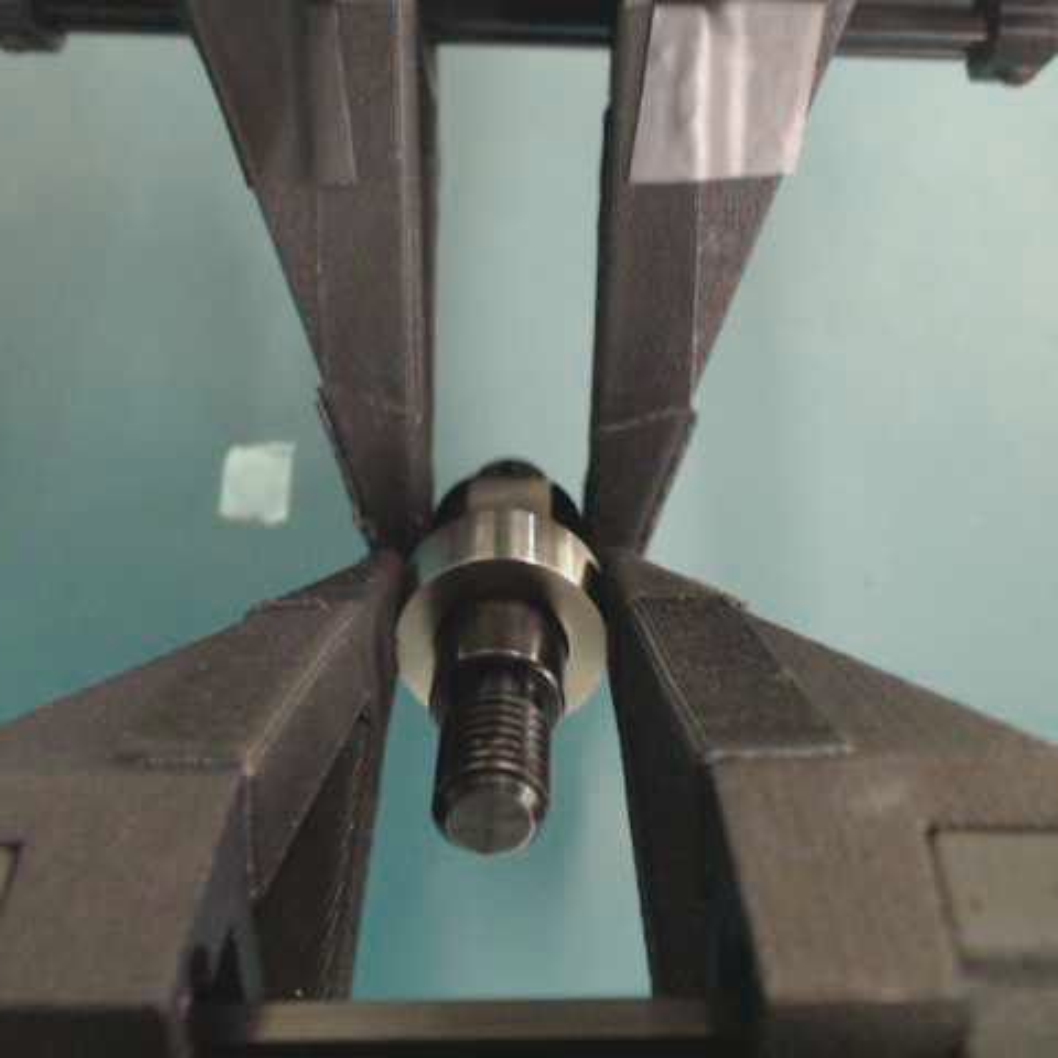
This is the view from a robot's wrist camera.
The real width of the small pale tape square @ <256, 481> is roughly 1.0 cm.
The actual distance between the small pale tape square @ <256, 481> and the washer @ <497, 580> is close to 6.6 cm.
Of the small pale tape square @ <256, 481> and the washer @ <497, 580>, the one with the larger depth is the small pale tape square.
